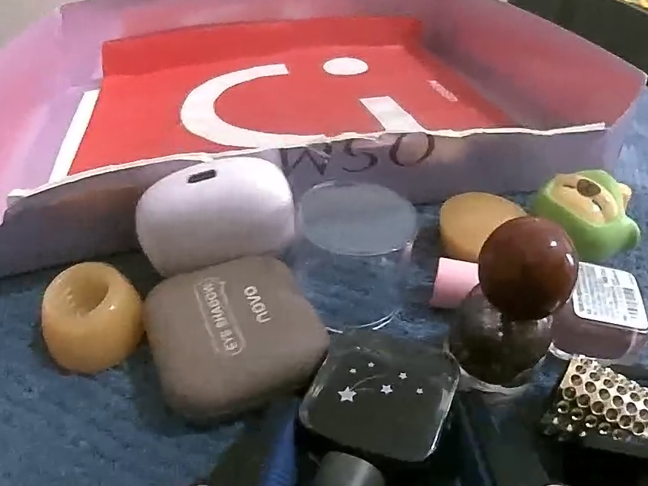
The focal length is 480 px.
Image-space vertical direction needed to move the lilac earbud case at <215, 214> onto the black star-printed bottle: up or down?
down

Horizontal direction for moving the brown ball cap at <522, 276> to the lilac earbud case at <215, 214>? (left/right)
left

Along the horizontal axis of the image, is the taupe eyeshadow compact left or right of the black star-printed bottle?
left

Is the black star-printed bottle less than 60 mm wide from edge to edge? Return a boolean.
true

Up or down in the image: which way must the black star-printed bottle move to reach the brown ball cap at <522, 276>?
up

